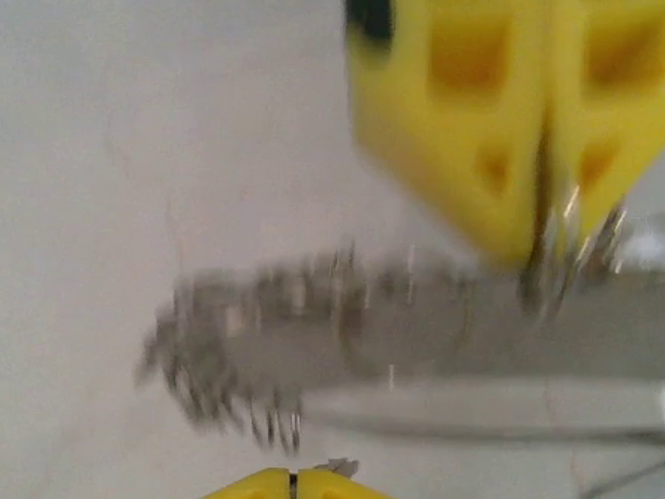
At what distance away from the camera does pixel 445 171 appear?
8.3 cm

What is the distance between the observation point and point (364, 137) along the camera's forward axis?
0.094m

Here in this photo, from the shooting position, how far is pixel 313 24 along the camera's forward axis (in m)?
0.293

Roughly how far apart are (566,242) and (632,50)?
0.028 m

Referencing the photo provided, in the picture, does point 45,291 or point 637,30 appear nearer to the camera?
point 637,30

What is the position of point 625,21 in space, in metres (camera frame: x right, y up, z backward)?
(0.037, 0.029, -0.080)

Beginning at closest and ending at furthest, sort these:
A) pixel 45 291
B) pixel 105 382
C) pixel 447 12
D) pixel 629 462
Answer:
pixel 447 12
pixel 629 462
pixel 105 382
pixel 45 291

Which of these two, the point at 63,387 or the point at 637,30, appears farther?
the point at 63,387

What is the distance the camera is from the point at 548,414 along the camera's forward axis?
20.2 centimetres

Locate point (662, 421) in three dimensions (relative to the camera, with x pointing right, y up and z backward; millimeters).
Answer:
(107, -56, -196)

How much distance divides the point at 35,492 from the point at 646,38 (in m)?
0.243

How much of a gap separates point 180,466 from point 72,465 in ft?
0.151

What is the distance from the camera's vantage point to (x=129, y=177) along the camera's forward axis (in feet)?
0.900

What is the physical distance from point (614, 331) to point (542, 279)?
0.085 feet

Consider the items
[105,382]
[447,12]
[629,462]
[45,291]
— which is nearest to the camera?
[447,12]

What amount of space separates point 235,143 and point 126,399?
0.123 meters

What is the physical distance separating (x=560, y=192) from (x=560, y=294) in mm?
19

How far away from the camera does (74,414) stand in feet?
0.752

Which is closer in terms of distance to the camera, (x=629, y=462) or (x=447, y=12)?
(x=447, y=12)

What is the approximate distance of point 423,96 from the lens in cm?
8.0

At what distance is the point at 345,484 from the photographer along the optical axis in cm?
8.3

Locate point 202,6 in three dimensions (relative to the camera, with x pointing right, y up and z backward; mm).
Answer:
(-69, 128, -312)

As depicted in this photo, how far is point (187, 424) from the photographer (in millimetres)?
220
